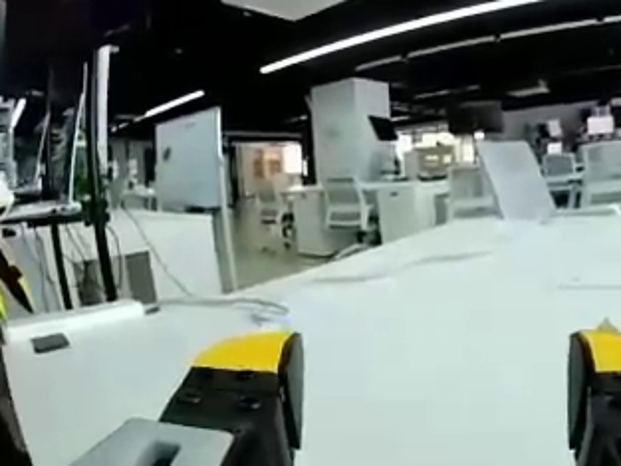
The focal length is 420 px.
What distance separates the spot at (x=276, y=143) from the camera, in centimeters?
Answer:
523.0 centimeters
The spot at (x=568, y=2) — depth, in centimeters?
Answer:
329.4 centimeters
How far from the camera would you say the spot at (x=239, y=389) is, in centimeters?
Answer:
9.1 centimeters
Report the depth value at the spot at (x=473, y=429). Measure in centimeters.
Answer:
24.4 centimeters
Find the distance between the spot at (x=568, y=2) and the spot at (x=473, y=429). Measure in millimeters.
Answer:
4717 millimeters
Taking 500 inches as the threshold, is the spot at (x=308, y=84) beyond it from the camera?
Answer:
no
